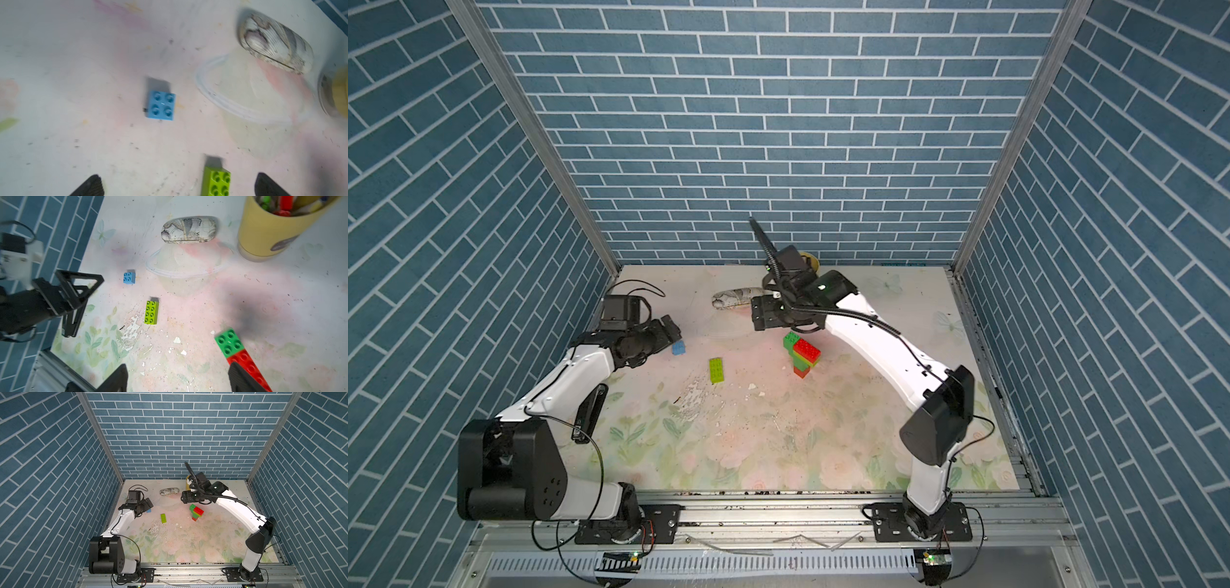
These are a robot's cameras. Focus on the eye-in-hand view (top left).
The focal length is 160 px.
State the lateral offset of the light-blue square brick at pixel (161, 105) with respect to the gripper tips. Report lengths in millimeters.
left: 22 mm
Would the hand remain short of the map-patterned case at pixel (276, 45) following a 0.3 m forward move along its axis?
no
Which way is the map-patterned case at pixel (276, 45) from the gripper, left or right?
right
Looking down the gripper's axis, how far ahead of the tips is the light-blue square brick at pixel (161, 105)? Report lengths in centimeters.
10.7 cm
